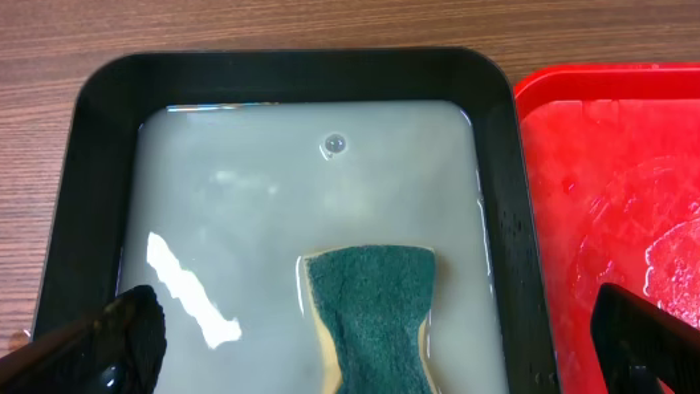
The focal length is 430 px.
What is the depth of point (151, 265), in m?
0.195
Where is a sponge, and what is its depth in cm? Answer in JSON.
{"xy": [370, 281], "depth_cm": 18.8}
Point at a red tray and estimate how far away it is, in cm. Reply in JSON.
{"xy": [662, 142], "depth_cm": 22.8}
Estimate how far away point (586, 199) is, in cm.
21.6
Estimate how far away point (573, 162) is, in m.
0.222
